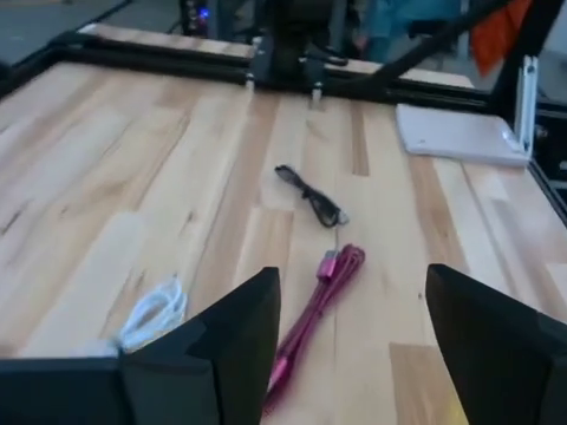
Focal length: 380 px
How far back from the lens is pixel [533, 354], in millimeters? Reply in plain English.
Relative to the camera, pixel [533, 354] sits at a depth of 57 millimeters.
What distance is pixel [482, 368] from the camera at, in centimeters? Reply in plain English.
Looking through the camera, pixel [482, 368] is about 7.2 centimeters away.
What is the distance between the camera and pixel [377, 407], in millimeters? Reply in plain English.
Along the camera's viewing axis, pixel [377, 407] is 261 millimeters out.
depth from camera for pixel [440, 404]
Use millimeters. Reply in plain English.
In this image, the depth of pixel [440, 404] is roughly 264 millimeters.
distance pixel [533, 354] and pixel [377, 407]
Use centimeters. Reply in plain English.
The distance separating pixel [533, 354] and pixel [377, 407] is roughly 23.6 centimeters.
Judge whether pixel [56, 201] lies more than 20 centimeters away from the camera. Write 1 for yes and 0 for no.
1
